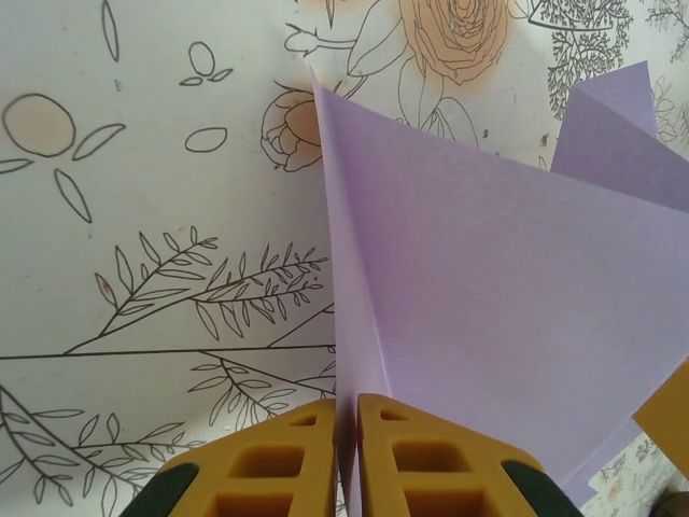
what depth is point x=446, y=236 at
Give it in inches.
3.7 inches
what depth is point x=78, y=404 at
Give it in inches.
3.1 inches
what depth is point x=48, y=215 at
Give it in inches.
2.7 inches
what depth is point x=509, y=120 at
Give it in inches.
5.1 inches
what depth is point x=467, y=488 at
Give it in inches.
2.3 inches
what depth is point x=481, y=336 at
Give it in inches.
4.1 inches
